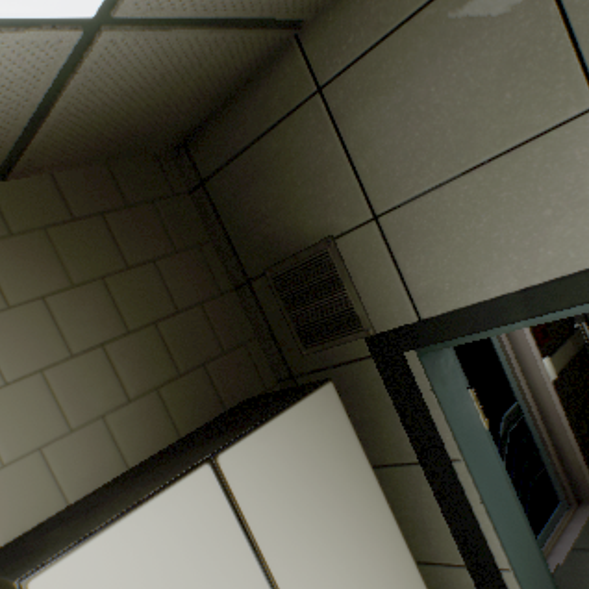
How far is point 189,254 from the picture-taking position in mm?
2741

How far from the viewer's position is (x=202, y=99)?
2346mm

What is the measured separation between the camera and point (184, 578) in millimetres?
1665

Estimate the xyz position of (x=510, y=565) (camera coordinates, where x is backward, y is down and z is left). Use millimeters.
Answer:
(-2231, 1074, -854)

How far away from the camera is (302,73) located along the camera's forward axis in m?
2.17

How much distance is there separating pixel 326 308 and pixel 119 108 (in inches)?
41.7

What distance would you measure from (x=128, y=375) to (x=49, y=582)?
1016 mm

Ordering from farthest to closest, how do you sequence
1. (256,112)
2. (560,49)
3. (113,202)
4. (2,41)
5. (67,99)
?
(113,202)
(256,112)
(67,99)
(560,49)
(2,41)

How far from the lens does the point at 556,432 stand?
4432mm

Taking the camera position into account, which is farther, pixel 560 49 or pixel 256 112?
pixel 256 112

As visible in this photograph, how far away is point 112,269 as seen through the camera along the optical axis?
8.15 feet

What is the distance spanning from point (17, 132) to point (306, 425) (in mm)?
1338

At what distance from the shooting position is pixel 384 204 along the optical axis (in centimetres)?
210

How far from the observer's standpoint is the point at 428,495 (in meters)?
2.40

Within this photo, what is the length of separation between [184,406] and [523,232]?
152cm

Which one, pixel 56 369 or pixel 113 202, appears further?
pixel 113 202

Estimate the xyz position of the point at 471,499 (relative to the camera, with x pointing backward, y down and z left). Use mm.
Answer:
(-2248, 809, -699)

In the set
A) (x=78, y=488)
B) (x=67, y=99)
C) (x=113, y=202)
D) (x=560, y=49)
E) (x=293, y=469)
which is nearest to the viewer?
(x=560, y=49)

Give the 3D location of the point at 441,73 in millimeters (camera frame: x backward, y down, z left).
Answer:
(-1813, -661, -449)

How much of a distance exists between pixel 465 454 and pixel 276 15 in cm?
169

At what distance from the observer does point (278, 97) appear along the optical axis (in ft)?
7.47

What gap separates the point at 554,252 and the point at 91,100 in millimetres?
1507
